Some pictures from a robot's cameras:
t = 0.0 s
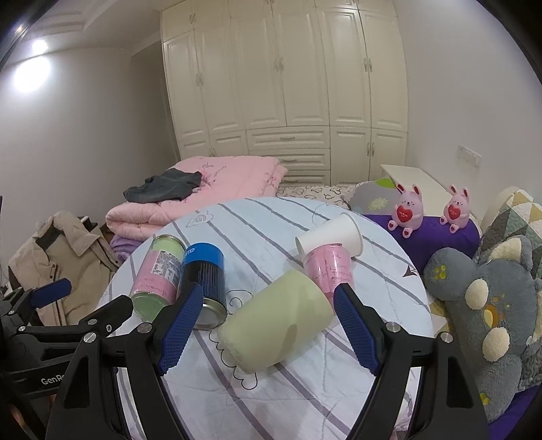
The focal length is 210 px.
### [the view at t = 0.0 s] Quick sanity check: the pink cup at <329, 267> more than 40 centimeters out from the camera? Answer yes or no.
No.

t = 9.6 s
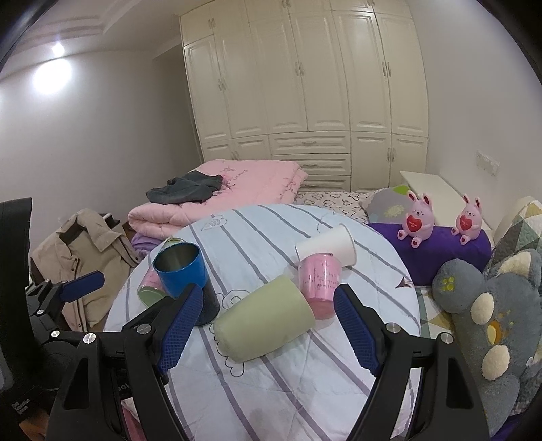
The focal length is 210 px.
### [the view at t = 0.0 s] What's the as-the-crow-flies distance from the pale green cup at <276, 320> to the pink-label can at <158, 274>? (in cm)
17.9

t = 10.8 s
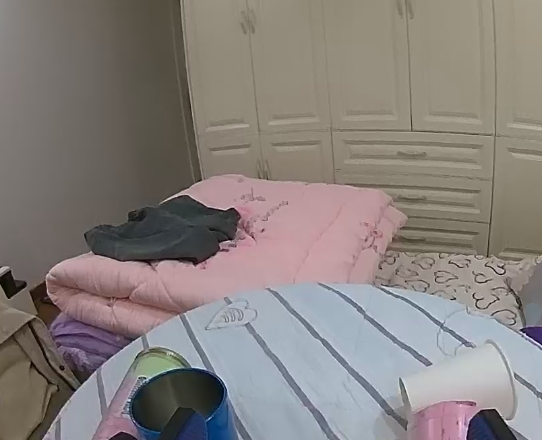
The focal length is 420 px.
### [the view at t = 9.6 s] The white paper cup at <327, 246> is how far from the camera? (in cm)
30.8

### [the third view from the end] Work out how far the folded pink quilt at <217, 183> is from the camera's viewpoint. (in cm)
115.9

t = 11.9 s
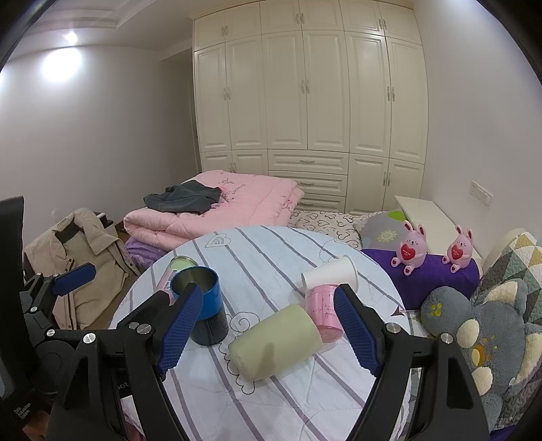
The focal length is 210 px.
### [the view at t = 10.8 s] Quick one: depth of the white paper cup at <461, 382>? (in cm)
28.2

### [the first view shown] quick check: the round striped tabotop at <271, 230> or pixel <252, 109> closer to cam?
round striped tabotop at <271, 230>

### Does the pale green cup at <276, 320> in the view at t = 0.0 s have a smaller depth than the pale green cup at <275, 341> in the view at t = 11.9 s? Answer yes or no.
Yes.

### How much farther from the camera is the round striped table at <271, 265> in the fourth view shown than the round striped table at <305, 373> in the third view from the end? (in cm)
25.4

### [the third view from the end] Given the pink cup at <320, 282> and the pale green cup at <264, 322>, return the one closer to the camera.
pale green cup

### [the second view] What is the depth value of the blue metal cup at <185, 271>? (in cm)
23.1

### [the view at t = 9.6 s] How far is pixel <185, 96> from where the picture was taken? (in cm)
295.7

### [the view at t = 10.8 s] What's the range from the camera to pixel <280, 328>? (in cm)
49.6

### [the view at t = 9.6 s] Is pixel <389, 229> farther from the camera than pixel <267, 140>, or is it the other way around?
pixel <267, 140>

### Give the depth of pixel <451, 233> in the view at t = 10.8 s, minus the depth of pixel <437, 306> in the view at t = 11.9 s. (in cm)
147.3

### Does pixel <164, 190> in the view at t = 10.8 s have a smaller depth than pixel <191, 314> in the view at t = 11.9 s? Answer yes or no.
No.

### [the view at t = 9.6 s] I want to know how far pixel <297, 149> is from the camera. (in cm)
193.6

